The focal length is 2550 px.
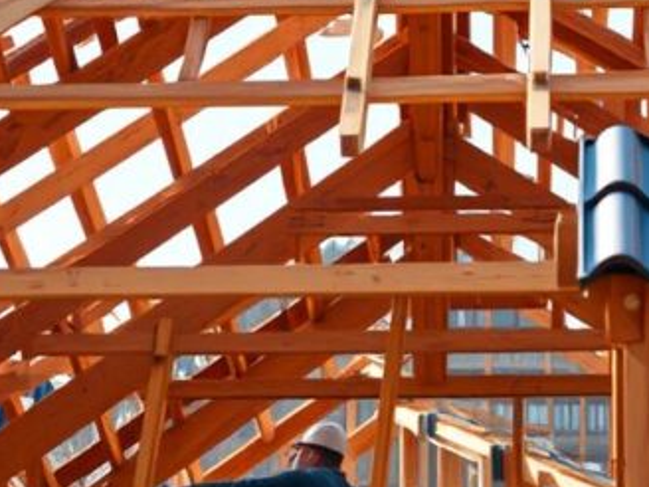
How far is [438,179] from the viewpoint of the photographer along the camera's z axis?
47.7ft

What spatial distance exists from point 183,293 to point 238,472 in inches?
370

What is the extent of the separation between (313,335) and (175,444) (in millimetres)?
2166

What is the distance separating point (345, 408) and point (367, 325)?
6364 millimetres

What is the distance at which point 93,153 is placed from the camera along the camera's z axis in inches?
487

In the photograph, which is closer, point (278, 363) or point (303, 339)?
point (303, 339)

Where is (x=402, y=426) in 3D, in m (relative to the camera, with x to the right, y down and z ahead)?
(0.60, 1.40, 19.56)

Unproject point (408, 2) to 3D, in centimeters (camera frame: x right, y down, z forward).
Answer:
(33, -94, 991)

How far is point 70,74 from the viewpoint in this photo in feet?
38.8

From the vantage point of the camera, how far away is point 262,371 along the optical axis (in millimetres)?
15420

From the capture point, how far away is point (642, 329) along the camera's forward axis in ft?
23.0

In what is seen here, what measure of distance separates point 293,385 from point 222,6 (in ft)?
13.5

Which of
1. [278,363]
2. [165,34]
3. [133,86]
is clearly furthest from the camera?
[278,363]

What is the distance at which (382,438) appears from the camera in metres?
11.0

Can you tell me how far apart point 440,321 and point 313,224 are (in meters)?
1.59

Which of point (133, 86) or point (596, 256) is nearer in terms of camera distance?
point (596, 256)

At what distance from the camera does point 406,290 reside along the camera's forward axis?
9194 mm

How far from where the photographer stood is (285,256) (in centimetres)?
1380

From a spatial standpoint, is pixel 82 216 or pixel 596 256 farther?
pixel 82 216

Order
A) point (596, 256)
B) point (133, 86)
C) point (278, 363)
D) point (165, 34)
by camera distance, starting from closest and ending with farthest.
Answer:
point (596, 256)
point (133, 86)
point (165, 34)
point (278, 363)

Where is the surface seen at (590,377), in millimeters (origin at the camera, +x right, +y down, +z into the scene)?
(1476, 740, 14190)

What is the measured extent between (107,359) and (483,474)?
5288mm

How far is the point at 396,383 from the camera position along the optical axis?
11301 millimetres
